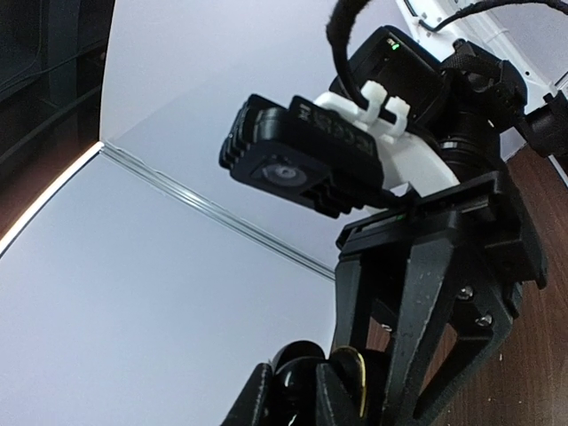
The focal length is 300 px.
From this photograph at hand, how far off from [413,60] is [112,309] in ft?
2.550

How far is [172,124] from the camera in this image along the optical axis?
750 millimetres

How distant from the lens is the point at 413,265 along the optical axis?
103mm

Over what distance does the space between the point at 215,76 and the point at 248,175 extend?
62.9cm

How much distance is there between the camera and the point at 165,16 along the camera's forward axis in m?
0.530

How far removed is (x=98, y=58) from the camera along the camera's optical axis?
7.096ft

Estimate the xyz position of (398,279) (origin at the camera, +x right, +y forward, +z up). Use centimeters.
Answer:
(4.9, 13.2, -2.7)

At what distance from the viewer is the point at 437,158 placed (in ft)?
0.369

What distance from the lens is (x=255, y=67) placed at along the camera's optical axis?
0.582m

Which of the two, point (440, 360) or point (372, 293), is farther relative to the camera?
point (440, 360)

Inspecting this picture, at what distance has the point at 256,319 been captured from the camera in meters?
0.798

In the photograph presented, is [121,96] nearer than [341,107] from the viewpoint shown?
No

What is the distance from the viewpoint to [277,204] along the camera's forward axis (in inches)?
33.42

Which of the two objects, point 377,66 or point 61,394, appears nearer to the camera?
point 377,66

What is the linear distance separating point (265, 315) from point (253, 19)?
74.1cm

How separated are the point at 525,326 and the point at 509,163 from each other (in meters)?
0.333

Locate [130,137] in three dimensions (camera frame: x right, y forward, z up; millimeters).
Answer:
(-508, 824, 268)
